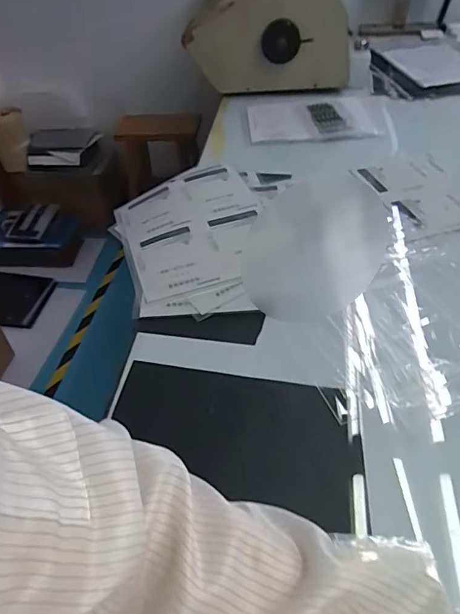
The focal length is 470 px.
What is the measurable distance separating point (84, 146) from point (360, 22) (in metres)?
1.249

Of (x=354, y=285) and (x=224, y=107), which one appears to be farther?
(x=224, y=107)

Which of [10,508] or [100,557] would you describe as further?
[100,557]

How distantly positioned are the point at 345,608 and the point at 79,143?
2242 mm

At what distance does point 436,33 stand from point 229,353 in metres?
1.693

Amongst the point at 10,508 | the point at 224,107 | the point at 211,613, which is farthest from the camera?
the point at 224,107

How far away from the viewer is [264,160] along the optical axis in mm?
1187

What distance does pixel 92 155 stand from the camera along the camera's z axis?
7.124 ft

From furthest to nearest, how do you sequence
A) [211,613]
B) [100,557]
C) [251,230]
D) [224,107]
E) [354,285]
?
[224,107], [251,230], [354,285], [211,613], [100,557]

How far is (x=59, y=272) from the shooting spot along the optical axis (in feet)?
7.230

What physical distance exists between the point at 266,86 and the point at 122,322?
1049 millimetres

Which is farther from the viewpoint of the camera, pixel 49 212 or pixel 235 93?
pixel 49 212

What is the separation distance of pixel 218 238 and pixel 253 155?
387 mm

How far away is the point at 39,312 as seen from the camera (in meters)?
2.159

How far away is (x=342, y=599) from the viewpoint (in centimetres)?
23.8

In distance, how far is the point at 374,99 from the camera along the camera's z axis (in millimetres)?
1417

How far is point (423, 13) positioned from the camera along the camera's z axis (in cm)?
183.0

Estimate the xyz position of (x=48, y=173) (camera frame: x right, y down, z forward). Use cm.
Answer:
(-89.9, -66.2, 231.3)

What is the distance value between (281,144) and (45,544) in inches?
43.70

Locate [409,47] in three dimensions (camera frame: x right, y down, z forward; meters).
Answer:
(0.625, -0.906, 1.704)

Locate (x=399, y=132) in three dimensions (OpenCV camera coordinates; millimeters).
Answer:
(514, -528, 1469)

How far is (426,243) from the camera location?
85.2cm

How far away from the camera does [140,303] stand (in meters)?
0.767
